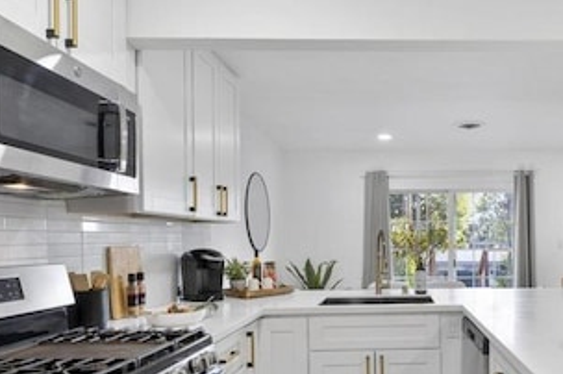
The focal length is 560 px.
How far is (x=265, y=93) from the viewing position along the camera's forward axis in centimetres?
430

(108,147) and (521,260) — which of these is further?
(521,260)

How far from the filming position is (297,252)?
714cm

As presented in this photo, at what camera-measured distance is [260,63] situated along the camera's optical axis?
11.6 feet

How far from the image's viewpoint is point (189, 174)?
2.83 m

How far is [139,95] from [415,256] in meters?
2.22

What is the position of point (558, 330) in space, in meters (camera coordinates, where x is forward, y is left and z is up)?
(1.88, -1.01, -0.53)

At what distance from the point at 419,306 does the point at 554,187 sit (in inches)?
183

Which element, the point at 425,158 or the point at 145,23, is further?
the point at 425,158

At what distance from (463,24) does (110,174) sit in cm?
143

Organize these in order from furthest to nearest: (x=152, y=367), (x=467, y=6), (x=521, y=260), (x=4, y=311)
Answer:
1. (x=521, y=260)
2. (x=467, y=6)
3. (x=4, y=311)
4. (x=152, y=367)

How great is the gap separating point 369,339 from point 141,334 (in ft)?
4.39

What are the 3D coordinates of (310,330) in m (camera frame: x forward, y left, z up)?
(2.96, -0.16, -0.76)

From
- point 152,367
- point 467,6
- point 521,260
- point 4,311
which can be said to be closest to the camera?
point 152,367

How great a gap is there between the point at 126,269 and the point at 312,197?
4567 mm

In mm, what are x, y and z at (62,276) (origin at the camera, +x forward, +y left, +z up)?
(2151, 737, -324)

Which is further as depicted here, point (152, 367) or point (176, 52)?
point (176, 52)

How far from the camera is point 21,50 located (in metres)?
1.69

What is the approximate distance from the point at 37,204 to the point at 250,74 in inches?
73.1

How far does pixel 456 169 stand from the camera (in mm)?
6886

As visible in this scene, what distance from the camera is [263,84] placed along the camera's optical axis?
159 inches

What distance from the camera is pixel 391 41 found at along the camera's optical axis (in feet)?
7.52

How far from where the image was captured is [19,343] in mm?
1898
